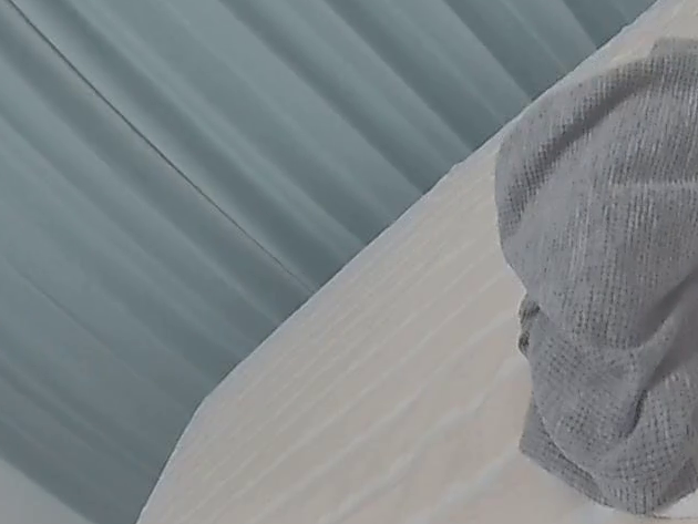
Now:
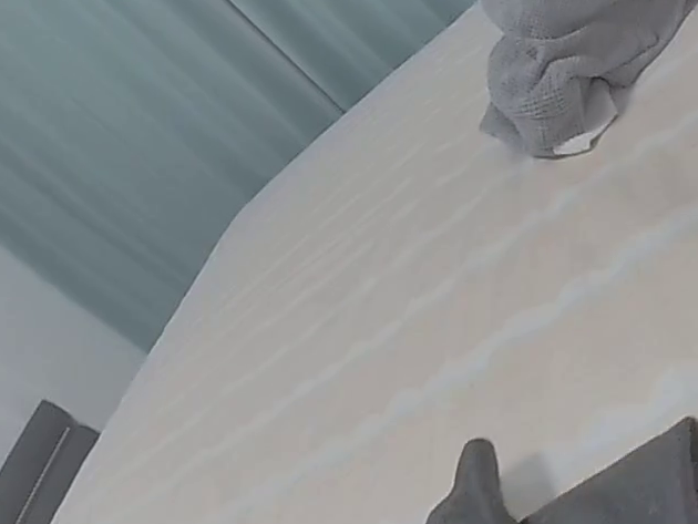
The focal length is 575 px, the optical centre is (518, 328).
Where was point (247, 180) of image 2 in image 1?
[211, 358]
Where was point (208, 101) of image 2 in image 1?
[167, 276]
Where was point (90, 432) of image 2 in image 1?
out of view
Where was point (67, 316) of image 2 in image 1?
[25, 495]
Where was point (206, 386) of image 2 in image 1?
out of view
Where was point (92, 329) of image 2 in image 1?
[52, 509]
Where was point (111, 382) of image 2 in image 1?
out of view
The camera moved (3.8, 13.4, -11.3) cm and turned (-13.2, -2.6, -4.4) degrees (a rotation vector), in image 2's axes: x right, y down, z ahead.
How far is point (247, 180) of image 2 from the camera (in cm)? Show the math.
Same point in image 1: (211, 358)
Lens distortion: too large to triangulate
Estimated depth: about 176.8 cm
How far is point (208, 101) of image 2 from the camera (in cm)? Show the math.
Same point in image 1: (167, 276)
Lens distortion: too large to triangulate
Estimated depth: about 158.0 cm
